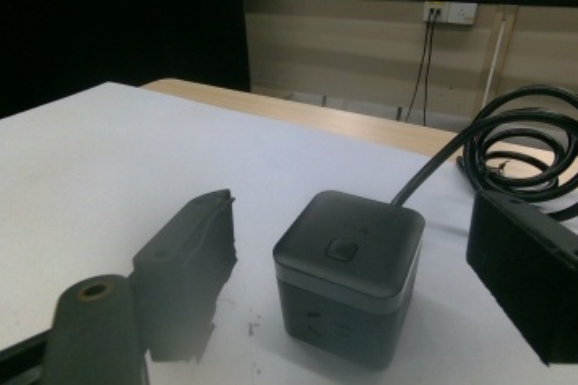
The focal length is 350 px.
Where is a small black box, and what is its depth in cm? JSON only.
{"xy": [346, 250], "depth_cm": 15.6}
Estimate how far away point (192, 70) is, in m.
1.08
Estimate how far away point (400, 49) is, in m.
1.36
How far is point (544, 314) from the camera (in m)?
0.07
